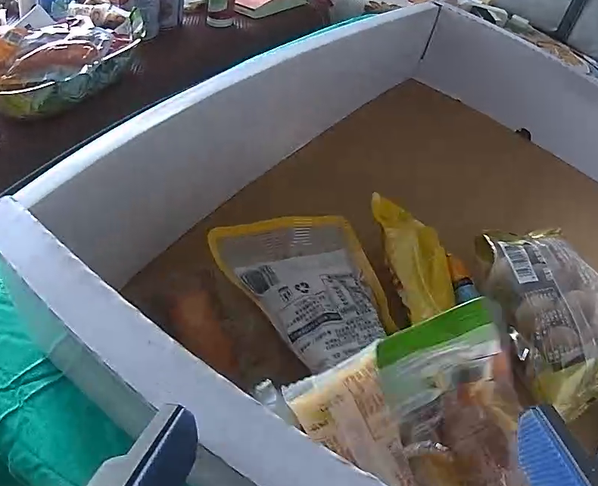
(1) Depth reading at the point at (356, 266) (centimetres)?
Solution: Approx. 26.9 centimeters.
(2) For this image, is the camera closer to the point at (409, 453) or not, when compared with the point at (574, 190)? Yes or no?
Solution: Yes.
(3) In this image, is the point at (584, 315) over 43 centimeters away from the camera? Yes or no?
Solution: No.
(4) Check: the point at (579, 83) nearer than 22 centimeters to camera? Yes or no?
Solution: No.
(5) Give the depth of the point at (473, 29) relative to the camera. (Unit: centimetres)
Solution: Approx. 44.2 centimeters.
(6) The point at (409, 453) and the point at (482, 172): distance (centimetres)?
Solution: Approx. 29.8 centimeters.
